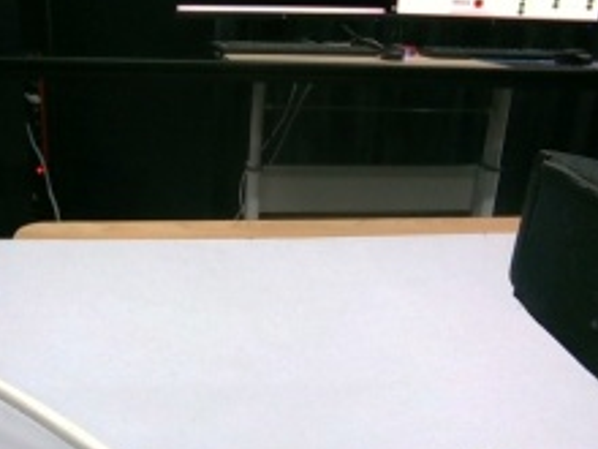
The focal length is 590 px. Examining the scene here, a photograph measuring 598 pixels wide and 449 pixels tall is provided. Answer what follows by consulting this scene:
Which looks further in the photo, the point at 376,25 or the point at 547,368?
the point at 376,25

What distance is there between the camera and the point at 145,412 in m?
0.26

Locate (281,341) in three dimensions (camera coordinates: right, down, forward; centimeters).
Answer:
(-1.1, 6.5, 33.6)

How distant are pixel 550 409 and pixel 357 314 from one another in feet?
0.38

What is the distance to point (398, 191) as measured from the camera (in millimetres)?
2175

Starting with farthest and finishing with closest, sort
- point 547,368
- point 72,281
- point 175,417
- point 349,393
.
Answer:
point 72,281 > point 547,368 > point 349,393 > point 175,417

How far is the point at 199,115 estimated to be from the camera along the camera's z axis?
2.10 m

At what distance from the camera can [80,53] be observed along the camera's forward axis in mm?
2014

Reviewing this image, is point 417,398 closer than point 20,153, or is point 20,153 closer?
point 417,398

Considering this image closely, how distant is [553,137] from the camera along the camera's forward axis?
8.188ft

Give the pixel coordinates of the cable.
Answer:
[82, 442]

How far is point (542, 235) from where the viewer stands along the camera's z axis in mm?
100

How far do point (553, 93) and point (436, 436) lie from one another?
7.966ft

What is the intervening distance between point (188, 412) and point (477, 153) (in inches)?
89.71

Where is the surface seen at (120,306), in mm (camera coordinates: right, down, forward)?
(-111, 51, 355)

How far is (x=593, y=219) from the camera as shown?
0.09 meters

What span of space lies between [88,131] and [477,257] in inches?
73.51

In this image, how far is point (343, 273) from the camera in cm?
43.5
